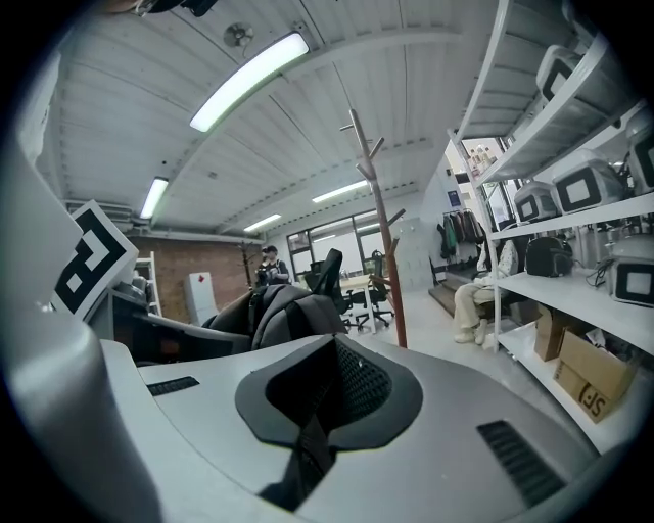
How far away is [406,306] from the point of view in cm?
257.6

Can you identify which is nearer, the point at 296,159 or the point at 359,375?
the point at 359,375

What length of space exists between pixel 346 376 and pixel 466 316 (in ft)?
5.127

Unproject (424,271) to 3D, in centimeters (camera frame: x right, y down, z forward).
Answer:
(210.3, 24.1, 331.4)

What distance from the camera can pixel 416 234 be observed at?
338.1 centimetres

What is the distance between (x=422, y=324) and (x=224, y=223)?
487.1 cm

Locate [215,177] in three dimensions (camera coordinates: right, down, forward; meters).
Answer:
(-1.938, -1.362, 1.964)

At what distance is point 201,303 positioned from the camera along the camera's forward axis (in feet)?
9.104

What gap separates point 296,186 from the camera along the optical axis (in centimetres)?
284.1

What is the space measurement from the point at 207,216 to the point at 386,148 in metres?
4.098

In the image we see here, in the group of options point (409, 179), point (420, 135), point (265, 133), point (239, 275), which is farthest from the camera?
point (239, 275)

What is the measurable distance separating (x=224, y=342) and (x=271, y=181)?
3.116 metres

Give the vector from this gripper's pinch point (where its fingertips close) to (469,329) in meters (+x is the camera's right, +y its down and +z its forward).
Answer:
(1.247, 0.578, 0.975)

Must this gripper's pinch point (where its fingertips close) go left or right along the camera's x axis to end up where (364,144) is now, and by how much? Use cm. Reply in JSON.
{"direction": "right", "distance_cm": 12.5}

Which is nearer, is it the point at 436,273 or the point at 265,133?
the point at 265,133

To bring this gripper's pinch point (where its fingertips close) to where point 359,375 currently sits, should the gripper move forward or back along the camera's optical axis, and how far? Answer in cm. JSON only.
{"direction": "back", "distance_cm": 3.1}

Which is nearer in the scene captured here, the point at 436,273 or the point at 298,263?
the point at 436,273

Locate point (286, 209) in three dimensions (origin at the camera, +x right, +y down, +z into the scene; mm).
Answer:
(-1292, -1382, 3968)

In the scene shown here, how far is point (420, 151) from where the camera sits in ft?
6.969

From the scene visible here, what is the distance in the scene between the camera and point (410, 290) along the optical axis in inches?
135.45

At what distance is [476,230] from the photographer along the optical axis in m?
2.807

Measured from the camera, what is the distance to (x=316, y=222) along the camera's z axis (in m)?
4.475

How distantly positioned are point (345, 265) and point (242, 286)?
3155mm

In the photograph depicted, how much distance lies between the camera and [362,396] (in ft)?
0.230

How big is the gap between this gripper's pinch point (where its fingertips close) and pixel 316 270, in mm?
1899

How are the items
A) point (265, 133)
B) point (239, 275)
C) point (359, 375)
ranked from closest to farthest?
point (359, 375), point (265, 133), point (239, 275)

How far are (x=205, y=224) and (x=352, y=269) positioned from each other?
4.256 metres
